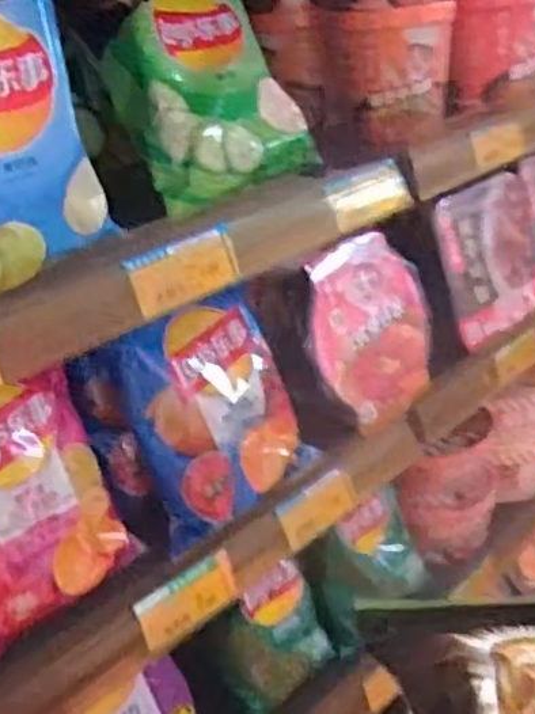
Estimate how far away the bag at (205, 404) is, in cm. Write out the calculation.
Edges: (160, 318), (237, 516)
True size ~ 17.4 cm
Size in pixels = sqrt((237 - 160)**2 + (516 - 318)**2) = 212 px
Focal length ~ 840 px
Depth = focal length * true size / size in pixels = 840 * 17.4 / 212 = 68.9 cm
